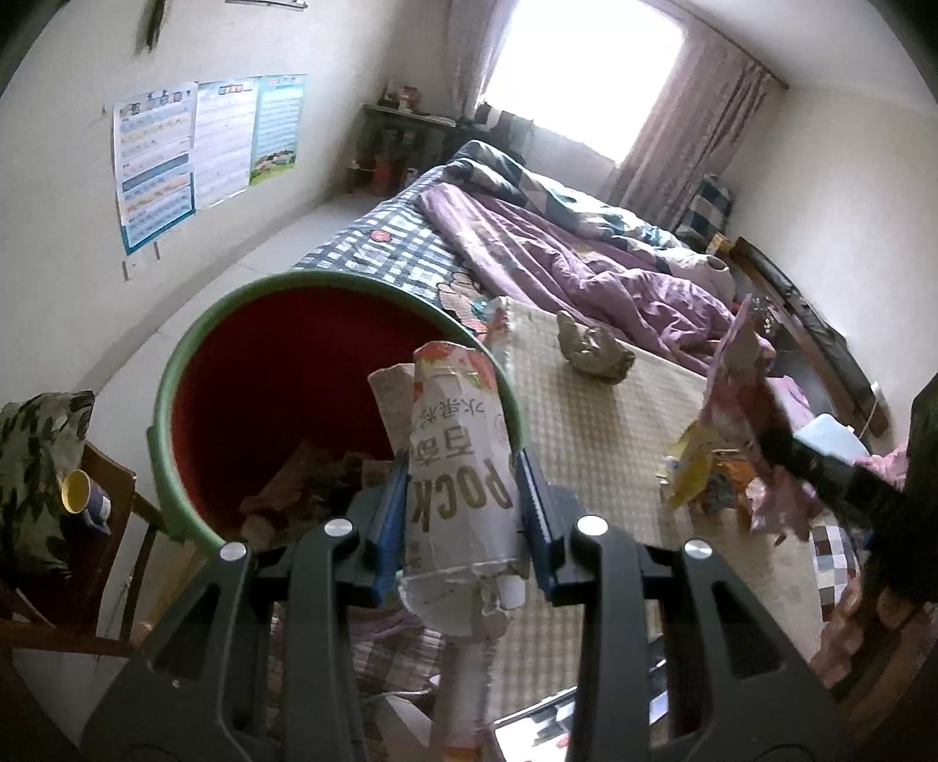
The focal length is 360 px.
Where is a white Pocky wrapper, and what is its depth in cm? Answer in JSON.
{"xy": [458, 458], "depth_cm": 10.0}
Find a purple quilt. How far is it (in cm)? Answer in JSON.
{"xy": [587, 264], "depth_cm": 138.3}
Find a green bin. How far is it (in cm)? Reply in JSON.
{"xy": [194, 346], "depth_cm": 18.5}
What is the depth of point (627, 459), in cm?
31.6
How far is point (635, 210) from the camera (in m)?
2.44
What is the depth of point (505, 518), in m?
0.09
